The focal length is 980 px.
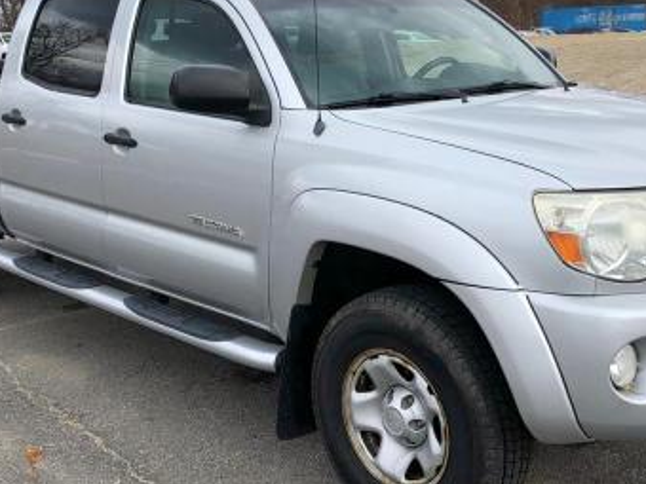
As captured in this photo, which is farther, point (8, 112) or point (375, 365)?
point (8, 112)

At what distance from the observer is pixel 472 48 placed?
168 inches

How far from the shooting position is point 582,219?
8.99 ft

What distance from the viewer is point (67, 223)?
182 inches

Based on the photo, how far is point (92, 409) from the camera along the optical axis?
4434mm

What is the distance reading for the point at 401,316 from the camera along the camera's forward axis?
3.03 meters

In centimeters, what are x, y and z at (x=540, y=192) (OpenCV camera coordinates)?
(62, -14, 276)

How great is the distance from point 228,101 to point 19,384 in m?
2.08

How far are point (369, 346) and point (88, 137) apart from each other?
1.85 m

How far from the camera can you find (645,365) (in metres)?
2.77

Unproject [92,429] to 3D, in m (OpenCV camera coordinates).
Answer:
(-0.97, 0.79, 4.22)

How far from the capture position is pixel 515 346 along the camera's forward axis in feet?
9.09

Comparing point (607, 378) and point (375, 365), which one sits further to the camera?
point (375, 365)

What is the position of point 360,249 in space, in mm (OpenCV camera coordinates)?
(126, 25, 3289)

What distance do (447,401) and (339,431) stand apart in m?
0.55

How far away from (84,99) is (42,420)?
4.66ft

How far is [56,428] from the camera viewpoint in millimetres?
4247

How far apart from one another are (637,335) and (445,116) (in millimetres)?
1080

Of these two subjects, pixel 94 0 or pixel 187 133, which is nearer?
pixel 187 133

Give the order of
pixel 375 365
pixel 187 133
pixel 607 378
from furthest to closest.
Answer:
pixel 187 133 > pixel 375 365 > pixel 607 378

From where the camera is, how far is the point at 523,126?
3.24 meters

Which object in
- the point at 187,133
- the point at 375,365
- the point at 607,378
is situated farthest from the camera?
the point at 187,133

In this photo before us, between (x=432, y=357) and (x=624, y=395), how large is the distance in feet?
1.89
